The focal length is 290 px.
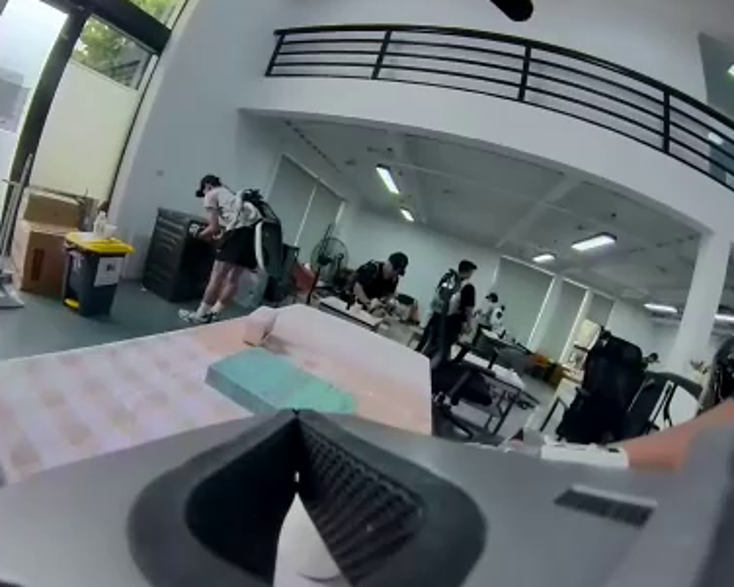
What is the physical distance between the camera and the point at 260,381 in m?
0.501

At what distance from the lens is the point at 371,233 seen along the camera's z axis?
20.591 feet

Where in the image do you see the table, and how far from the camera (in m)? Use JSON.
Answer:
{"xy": [86, 398], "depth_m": 0.297}

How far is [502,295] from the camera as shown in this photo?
19.919 ft

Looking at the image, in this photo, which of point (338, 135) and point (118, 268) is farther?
point (338, 135)

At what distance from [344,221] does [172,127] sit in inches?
169.27

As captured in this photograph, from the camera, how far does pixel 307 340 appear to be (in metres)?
0.921

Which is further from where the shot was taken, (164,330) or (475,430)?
(475,430)

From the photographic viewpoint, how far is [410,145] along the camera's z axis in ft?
11.620

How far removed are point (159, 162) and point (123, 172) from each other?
1.302ft

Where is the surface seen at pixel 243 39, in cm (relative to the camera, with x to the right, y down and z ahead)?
(-134.0, -311.5, 261.2)

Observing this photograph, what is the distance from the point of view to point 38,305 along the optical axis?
48.26 inches

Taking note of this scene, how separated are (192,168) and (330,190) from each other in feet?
10.921

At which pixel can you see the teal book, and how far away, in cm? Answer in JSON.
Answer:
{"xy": [274, 385], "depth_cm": 51.2}

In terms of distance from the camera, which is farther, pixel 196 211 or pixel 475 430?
pixel 196 211

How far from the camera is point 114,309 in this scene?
5.819ft

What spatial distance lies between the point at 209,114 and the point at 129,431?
363.1cm

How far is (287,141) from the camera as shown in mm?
4182

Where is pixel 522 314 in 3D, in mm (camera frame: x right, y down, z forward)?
(3180, 466, 6031)
